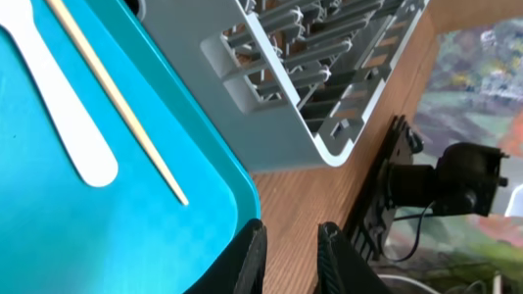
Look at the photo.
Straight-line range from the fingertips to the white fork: 204 millimeters.
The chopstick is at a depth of 233 millimeters.
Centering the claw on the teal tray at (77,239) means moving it 134 millimeters left and 81 millimeters down.
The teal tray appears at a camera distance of 197 millimeters.
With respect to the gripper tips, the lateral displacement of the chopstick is 104 millimeters left.
